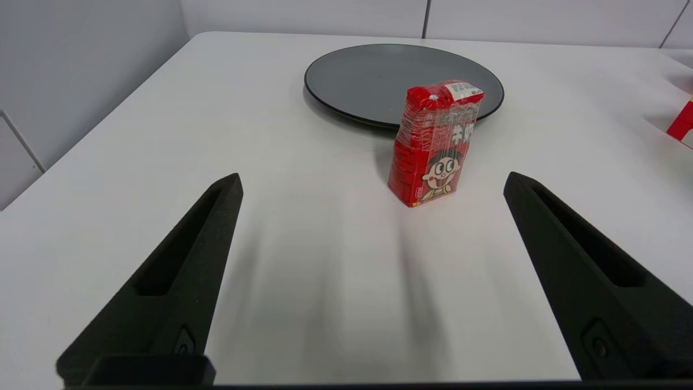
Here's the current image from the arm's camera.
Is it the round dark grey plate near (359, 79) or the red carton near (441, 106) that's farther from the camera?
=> Probably the round dark grey plate.
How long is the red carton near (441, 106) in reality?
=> I'd guess 93 mm.
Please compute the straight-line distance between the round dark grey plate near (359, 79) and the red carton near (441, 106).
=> Around 231 mm, point to point.
